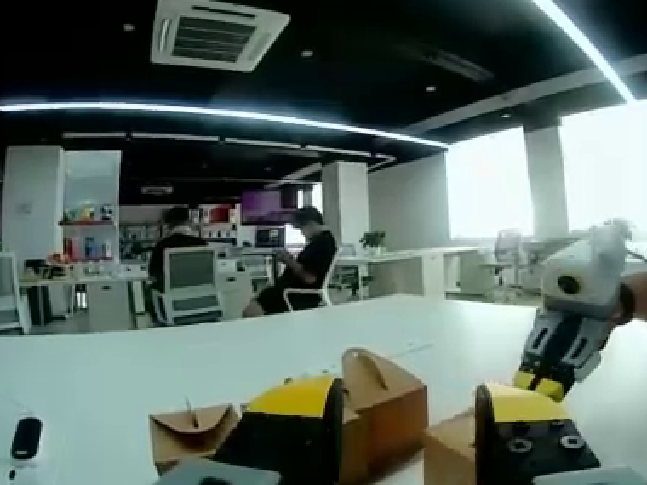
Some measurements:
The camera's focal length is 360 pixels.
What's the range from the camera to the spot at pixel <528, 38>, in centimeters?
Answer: About 248.8cm.
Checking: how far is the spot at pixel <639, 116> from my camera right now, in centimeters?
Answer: About 281.5cm.
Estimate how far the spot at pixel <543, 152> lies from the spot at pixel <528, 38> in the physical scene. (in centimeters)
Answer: About 196.0cm.
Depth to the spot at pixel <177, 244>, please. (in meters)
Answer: About 2.641m.
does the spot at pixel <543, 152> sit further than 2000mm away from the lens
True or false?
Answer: True.
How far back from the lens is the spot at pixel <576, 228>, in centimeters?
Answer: About 367.7cm.
